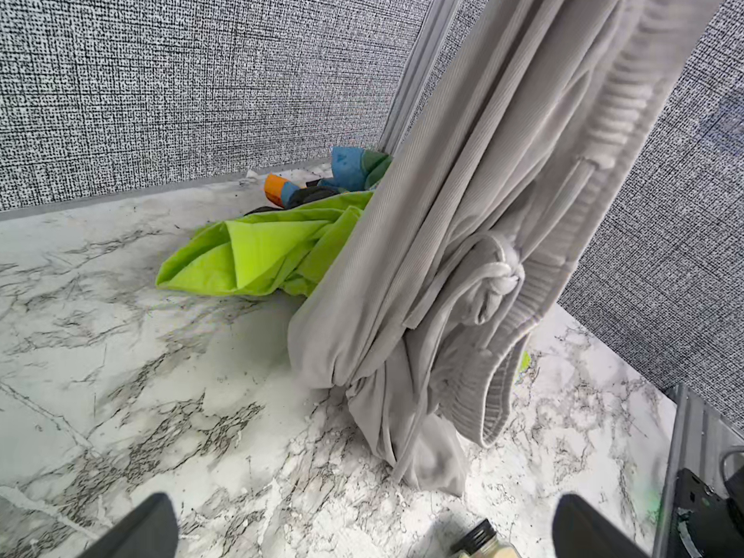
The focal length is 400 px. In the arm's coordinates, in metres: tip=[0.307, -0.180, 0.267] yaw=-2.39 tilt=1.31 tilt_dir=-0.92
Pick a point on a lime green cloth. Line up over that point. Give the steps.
Lime green cloth: pixel (255, 254)
Going straight down, the gripper lands: below the picture
Error right in the picture ≈ -0.044 m
Error up in the picture ≈ 0.216 m
Picture right, in the arm's axes = (cos(yaw), sin(yaw)) = (cos(-2.39), sin(-2.39)) = (-0.731, -0.683)
Picture up, in the arm's axes = (-sin(yaw), cos(yaw)) = (0.683, -0.731)
Move = error right · picture right + error up · picture up = -0.044 · (-0.731, -0.683) + 0.216 · (0.683, -0.731) = (0.180, -0.128) m
New position = tip + move = (0.307, -0.180) + (0.180, -0.128) = (0.487, -0.308) m
Distance to move = √(0.180² + (-0.128)²) = 0.221 m
Lined up before moving (within 0.02 m)? 0.221 ≥ 0.02, so no
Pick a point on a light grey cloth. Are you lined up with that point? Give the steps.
Light grey cloth: pixel (443, 281)
Going straight down, the gripper lands: below the picture
Error right in the picture ≈ 0.071 m
Error up in the picture ≈ 0.145 m
Picture right, in the arm's axes = (cos(yaw), sin(yaw)) = (cos(-2.39), sin(-2.39)) = (-0.731, -0.683)
Picture up, in the arm's axes = (-sin(yaw), cos(yaw)) = (0.683, -0.731)
Move = error right · picture right + error up · picture up = 0.071 · (-0.731, -0.683) + 0.145 · (0.683, -0.731) = (0.047, -0.154) m
New position = tip + move = (0.307, -0.180) + (0.047, -0.154) = (0.354, -0.334) m
Distance to move = √(0.047² + (-0.154)²) = 0.161 m
Lined up (within 0.02 m)? 0.161 ≥ 0.02, so no
